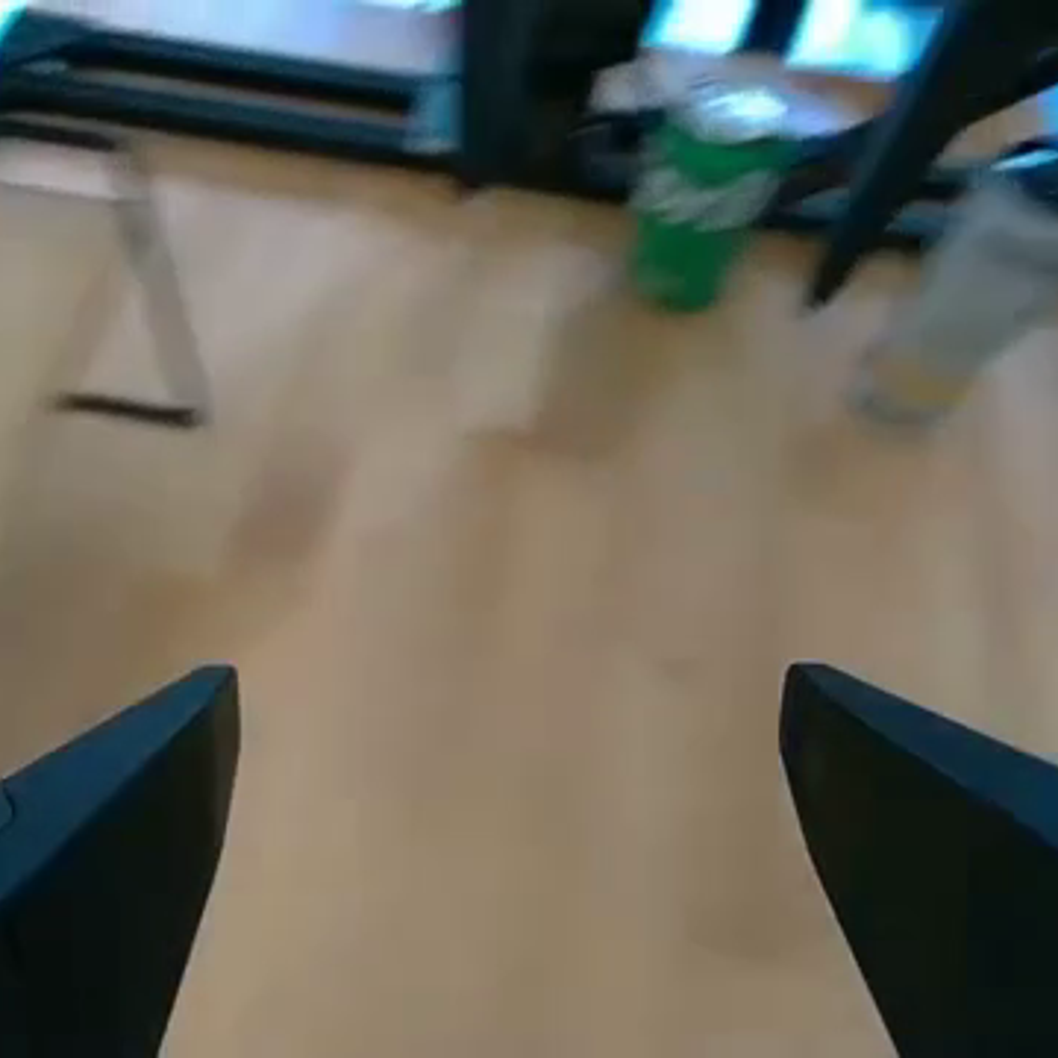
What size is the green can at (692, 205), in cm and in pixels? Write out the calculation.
Actual span ≈ 11.8 cm
Opposite edges: (648, 295), (751, 87)
Span in the image = sqrt((751 - 648)^2 + (295 - 87)^2) = 232 px
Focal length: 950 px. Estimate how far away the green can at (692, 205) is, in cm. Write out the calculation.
Depth = focal length * actual span / span in the image = 950 * 11.8 / 232 = 48.3 cm
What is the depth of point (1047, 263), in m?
0.411
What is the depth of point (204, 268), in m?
0.579
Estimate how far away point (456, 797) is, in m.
0.425
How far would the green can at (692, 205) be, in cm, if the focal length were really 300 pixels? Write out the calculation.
Depth = focal length * actual span / span in the image = 300 * 11.8 / 232 = 15.3 cm
